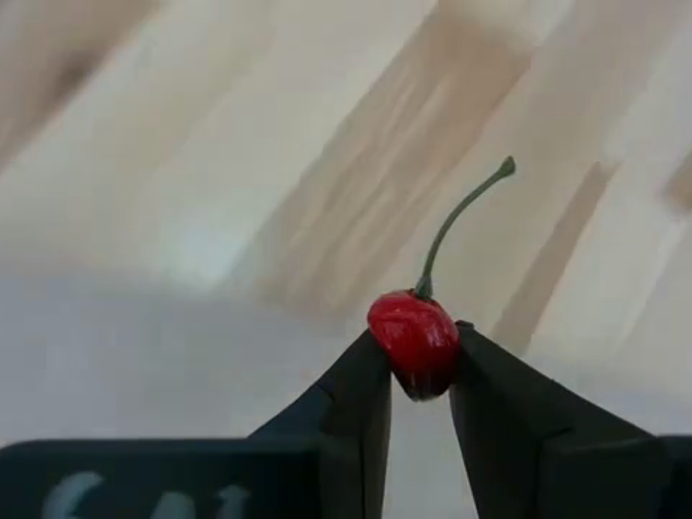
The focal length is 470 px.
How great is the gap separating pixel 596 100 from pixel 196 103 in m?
0.164

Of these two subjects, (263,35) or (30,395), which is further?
(263,35)

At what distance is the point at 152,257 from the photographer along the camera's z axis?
0.171m

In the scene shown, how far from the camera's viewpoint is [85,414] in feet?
0.453

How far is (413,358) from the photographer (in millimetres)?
93

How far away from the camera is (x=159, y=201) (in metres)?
0.176

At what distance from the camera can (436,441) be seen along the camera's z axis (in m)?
0.144

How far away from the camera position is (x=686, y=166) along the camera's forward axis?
0.611 ft

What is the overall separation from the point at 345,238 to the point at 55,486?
142mm

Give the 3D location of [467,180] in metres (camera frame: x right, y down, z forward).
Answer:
(0.048, -0.031, 0.182)

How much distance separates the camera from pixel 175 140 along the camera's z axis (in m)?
0.182

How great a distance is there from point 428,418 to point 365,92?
12.6cm

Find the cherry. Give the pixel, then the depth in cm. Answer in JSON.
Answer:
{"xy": [413, 339], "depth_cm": 9.3}

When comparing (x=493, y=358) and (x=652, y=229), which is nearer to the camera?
(x=493, y=358)

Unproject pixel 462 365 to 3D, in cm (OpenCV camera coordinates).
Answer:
(2.2, 2.0, 8.8)

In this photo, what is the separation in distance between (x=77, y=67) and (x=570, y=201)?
0.200 m

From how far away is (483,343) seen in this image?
0.303 feet
